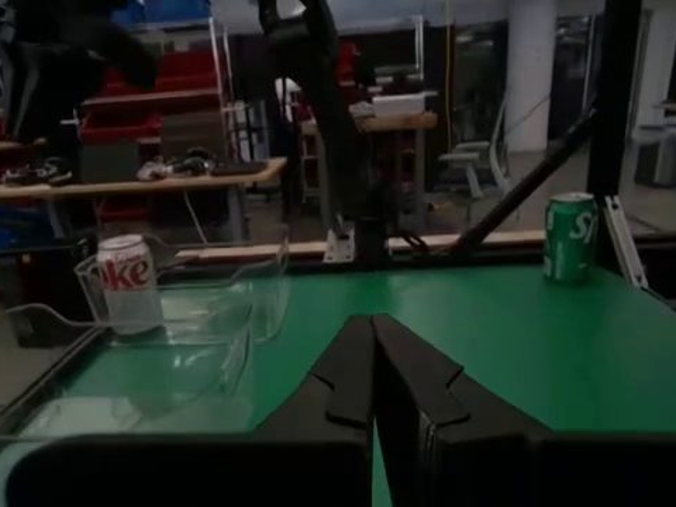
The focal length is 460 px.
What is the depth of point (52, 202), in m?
2.96
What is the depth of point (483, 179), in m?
3.29
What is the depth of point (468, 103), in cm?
404.4
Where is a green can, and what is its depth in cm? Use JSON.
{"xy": [572, 213], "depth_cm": 61.7}
